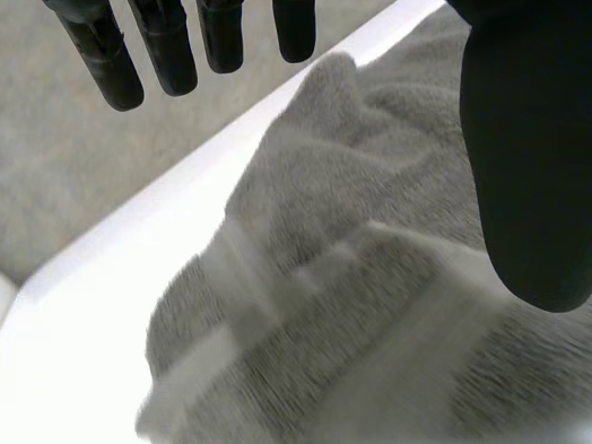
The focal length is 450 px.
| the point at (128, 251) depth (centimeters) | 52.4 |
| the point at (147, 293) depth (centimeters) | 42.2 |
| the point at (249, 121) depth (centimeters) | 65.2 |
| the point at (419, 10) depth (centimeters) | 61.5 |
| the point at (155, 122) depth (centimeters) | 66.4 |
